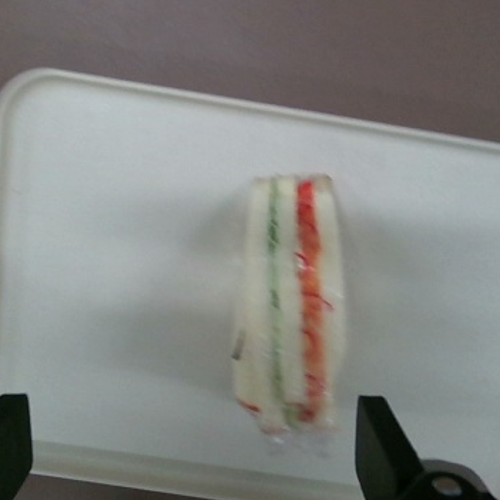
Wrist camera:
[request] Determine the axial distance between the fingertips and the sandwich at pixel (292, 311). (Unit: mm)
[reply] Roughly 166mm ahead of the tips.
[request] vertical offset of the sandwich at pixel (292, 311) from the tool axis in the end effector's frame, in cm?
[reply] It's 2.7cm down.
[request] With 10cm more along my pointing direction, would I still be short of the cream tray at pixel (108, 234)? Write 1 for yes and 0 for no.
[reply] 1
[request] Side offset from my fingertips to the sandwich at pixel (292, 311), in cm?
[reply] 4.5cm to the right, more or less.
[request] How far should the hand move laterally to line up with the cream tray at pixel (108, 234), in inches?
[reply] Around 2.7in to the left.
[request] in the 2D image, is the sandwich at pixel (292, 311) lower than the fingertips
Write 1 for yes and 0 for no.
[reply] 0.
